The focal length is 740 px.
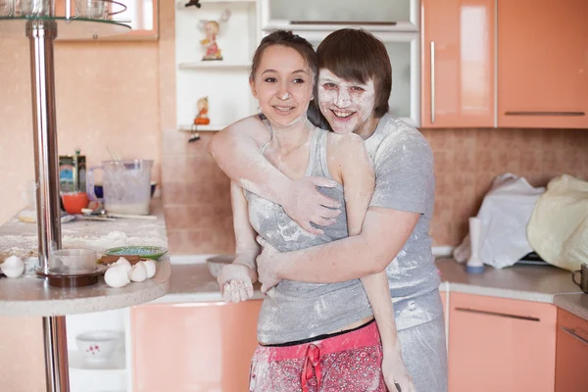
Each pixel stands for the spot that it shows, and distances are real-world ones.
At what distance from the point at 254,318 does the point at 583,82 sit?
63.4 inches

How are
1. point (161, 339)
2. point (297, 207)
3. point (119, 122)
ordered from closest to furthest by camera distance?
point (297, 207) < point (161, 339) < point (119, 122)

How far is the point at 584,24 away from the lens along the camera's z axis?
298 cm

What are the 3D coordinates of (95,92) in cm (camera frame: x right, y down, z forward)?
(-88, -46, 328)

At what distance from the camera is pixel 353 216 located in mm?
1517

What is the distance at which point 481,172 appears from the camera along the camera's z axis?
3506 millimetres

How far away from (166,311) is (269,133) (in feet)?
4.36

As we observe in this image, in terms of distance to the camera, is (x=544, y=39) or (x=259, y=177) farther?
(x=544, y=39)

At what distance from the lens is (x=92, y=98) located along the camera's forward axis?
3.28 meters

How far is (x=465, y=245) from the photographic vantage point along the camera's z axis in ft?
11.0

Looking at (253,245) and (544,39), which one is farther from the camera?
(544,39)

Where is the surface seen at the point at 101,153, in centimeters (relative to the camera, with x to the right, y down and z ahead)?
(-85, -19, 329)

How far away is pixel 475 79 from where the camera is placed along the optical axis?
3061 mm

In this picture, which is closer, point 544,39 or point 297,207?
point 297,207

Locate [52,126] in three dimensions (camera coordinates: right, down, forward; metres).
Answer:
(-0.55, -0.16, 1.68)

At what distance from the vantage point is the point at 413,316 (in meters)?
1.80

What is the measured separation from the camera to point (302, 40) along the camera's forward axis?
1.56 m

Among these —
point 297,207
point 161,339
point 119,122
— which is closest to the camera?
point 297,207

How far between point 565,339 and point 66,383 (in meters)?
1.76

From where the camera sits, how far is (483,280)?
2.97m

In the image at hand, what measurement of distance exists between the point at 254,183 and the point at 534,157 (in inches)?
90.3

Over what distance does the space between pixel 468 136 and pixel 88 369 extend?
1968 millimetres

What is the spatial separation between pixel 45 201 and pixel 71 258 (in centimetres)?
18
